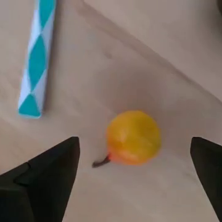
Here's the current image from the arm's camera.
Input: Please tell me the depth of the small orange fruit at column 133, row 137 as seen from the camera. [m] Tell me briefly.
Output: It's 0.104 metres away.
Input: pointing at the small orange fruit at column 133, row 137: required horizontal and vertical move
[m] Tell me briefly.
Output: 0.002 metres to the left and 0.008 metres up should do it.
